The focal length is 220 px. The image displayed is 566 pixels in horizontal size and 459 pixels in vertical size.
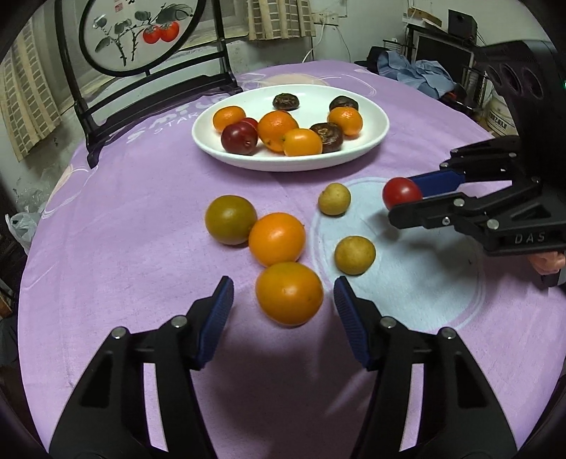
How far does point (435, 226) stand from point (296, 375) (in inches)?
4.67

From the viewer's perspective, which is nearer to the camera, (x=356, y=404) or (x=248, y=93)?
(x=356, y=404)

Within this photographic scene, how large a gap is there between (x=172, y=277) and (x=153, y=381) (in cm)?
8.2

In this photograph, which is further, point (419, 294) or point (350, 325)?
point (419, 294)

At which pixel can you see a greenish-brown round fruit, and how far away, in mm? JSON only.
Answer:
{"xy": [231, 220], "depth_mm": 145}

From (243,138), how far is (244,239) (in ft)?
0.365

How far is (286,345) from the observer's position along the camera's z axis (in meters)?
0.116

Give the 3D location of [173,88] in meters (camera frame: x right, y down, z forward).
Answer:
(-0.236, -0.294, 0.357)

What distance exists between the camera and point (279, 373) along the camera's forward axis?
105mm

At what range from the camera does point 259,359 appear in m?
0.111

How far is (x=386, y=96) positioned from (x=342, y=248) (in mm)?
399

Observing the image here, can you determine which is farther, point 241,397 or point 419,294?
point 419,294

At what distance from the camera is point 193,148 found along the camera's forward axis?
26.3 cm

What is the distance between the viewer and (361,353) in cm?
6.7

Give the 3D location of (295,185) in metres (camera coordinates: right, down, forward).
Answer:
(0.012, -0.037, 0.201)

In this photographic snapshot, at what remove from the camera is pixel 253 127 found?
213 mm

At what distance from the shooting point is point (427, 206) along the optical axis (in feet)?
0.358

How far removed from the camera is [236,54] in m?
0.806
